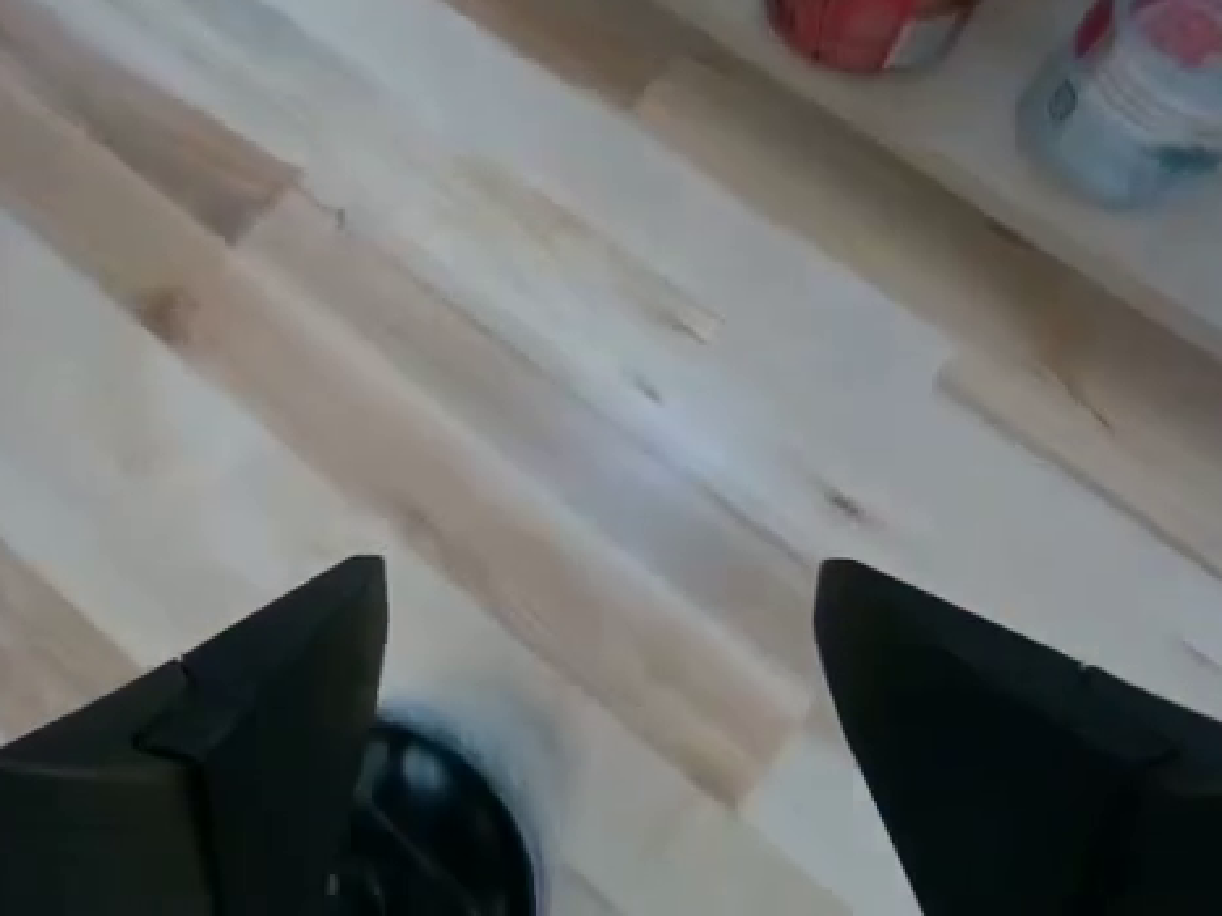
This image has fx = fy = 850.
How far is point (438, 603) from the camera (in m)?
0.286
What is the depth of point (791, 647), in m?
0.276
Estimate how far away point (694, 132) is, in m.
0.322
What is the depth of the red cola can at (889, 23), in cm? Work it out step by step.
Real size ~ 5.5 cm
Edges: (773, 23), (964, 23)
Size in pixels = 964 - 773 = 191 px
Depth = focal length * real size / size in pixels = 850 * 5.5 / 191 = 24.5 cm
